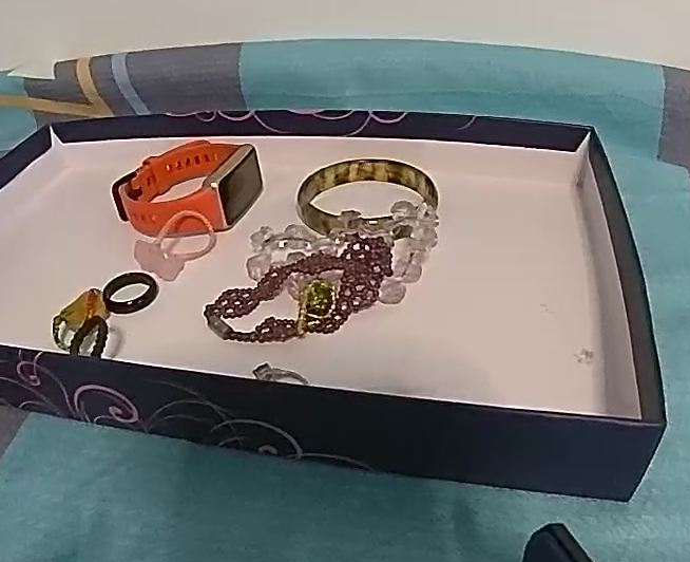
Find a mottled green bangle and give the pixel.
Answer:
(365, 193)

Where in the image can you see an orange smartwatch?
(186,185)

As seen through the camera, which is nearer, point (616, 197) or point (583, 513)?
point (583, 513)

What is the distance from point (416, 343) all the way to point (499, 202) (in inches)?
4.13

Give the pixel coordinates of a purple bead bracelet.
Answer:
[307, 299]

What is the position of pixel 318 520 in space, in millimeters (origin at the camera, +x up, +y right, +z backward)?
(-62, -6, -162)

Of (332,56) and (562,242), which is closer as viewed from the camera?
(562,242)

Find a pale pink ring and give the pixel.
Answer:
(180, 241)

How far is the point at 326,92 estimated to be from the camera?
1.239 ft

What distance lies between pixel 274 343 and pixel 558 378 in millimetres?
95

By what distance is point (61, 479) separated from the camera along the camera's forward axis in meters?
0.174

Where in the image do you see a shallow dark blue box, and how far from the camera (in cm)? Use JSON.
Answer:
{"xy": [360, 436], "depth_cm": 16.5}

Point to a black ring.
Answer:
(130, 294)

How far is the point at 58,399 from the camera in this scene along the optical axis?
7.40 inches

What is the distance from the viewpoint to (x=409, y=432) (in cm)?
16.0

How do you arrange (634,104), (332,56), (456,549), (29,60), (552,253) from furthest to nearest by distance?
(29,60) > (332,56) > (634,104) > (552,253) > (456,549)

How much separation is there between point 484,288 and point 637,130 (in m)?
0.186

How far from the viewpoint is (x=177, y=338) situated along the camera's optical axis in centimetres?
22.3

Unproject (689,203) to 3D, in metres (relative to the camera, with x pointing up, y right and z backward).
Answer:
(0.041, 0.165, -0.277)

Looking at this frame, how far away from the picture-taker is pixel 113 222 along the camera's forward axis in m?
0.295

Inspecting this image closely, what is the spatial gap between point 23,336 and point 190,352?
0.236 feet

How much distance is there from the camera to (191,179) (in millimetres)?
324

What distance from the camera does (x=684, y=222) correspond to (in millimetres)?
269
